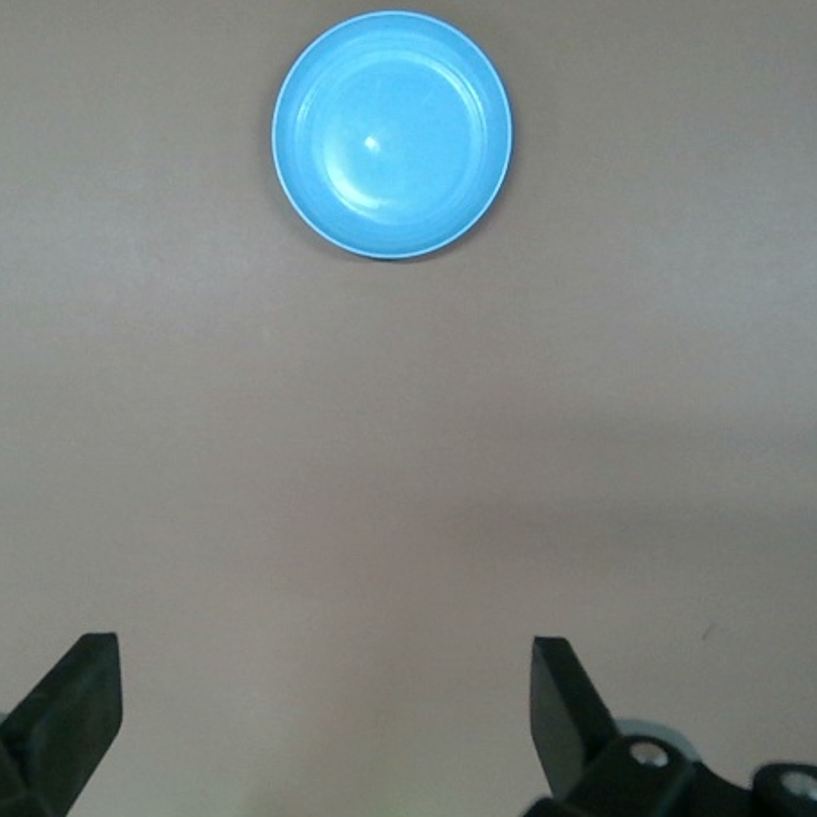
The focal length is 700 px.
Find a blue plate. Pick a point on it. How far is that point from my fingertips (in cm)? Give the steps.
Where the fingertips would meet: pixel (325, 676), depth: about 16.4 cm
Blue plate: pixel (393, 116), depth: about 59.5 cm
Forward = object depth - fingertip depth = 59.5 - 16.4 = 43.1 cm
Right of the fingertips: about 3.1 cm
Down from the fingertips: about -31.6 cm
Total distance = sqrt(forward^2 + right^2 + down^2) = sqrt(43.1^2 + 3.1^2 + (-31.6)^2) = 53.5 cm
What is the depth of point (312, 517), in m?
0.65
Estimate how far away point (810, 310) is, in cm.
61.7
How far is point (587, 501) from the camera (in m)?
0.64
